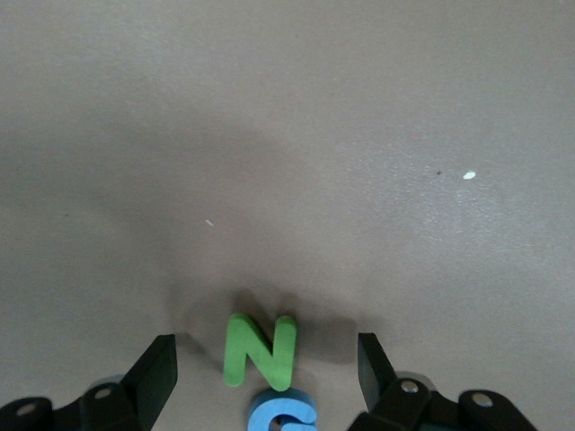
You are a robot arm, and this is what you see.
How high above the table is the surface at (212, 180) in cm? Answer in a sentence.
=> It's 0.0 centimetres up.
